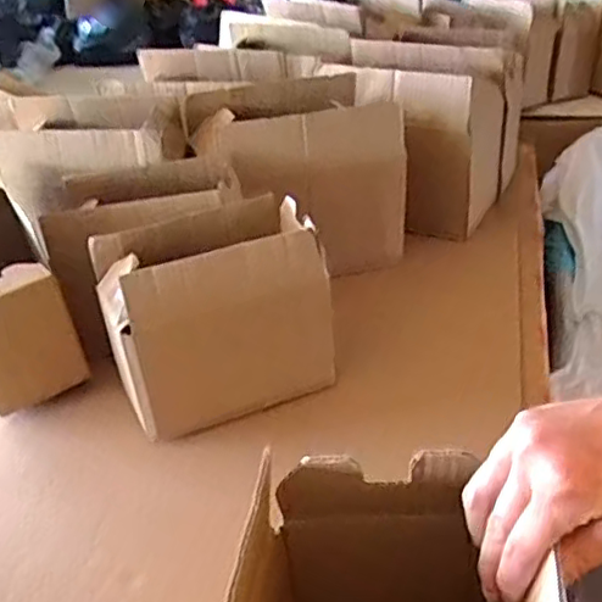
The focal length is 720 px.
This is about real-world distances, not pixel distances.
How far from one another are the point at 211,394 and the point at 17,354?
19.6cm

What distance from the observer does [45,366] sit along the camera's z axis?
2.358ft

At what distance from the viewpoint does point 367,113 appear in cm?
81.4

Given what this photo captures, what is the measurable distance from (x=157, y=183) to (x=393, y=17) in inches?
29.66

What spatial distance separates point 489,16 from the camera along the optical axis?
1.39 metres

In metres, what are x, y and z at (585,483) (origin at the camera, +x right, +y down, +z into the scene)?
(0.118, 0.076, 0.298)

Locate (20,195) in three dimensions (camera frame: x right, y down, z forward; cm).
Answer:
(-31.8, -11.9, 80.8)

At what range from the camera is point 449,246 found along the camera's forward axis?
100.4 cm

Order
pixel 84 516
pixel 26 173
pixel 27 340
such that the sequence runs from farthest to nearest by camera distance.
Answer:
pixel 26 173
pixel 27 340
pixel 84 516

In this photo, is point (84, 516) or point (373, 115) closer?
point (84, 516)

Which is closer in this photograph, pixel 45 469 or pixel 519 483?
pixel 519 483

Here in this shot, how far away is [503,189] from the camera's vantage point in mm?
1060

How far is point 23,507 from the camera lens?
0.63m

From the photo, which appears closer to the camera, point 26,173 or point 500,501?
point 500,501

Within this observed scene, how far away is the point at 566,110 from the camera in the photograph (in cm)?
138.0

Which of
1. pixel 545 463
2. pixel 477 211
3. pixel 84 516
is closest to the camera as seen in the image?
pixel 545 463

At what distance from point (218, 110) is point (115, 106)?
0.13m

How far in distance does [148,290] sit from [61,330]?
14.4 centimetres

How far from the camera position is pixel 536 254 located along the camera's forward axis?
97.4 centimetres

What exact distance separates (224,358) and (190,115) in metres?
0.37

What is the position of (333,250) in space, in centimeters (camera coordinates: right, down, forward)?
(4.2, -6.6, 93.5)

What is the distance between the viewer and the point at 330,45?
1.09m

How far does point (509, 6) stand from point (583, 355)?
68.6 cm
